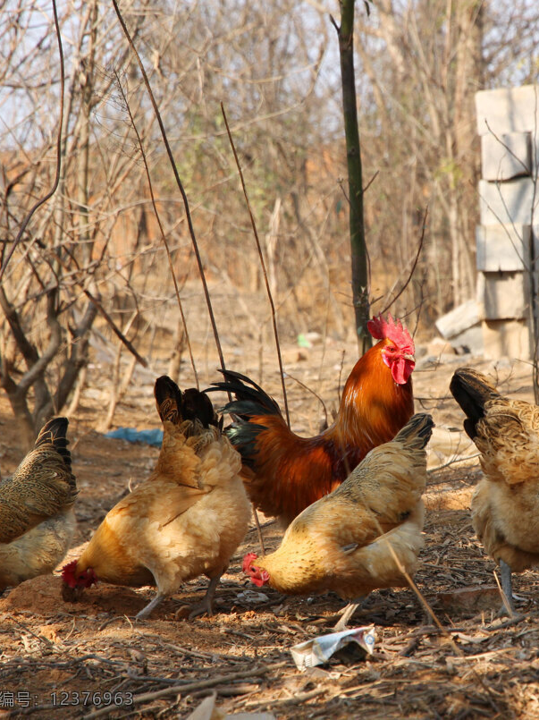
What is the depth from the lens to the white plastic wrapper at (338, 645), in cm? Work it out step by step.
Edges: (292, 657), (375, 637)
Actual span across the view ≈ 34.1 cm
Span in pixels = √((375 - 292)² + (657 - 637)²) = 85 px
Focal length ≈ 790 px
Depth = focal length · actual span / span in pixels = 790 · 34.1 / 85 = 316.9 cm
